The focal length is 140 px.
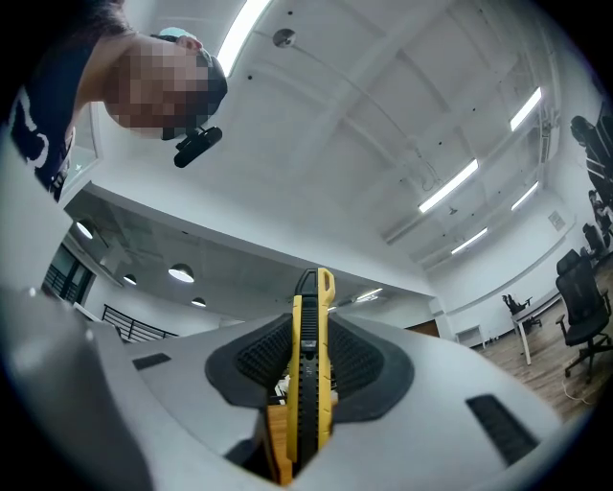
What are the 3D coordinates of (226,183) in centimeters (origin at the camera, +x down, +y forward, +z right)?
(-86.9, 183.4, -119.1)

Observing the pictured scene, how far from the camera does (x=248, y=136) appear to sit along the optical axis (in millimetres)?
1989

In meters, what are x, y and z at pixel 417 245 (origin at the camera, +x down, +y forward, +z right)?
(0.057, 3.958, 3.380)

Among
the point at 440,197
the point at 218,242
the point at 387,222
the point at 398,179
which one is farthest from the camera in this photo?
the point at 387,222

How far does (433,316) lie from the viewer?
4118 mm

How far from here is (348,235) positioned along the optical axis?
9.000ft

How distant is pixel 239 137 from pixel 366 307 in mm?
7825

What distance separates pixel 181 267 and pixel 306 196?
2782 mm

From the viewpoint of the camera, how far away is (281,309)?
6879 mm

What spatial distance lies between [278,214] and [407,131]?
2.609 meters

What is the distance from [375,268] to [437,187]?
2402 mm

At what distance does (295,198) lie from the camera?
96.87 inches

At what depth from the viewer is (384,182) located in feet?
8.562

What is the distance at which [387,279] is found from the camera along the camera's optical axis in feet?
8.882

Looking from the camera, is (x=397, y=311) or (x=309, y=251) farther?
(x=397, y=311)

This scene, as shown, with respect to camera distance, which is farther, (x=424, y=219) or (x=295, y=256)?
(x=424, y=219)

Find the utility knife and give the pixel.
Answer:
[309, 385]

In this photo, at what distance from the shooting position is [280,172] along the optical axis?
2.517m
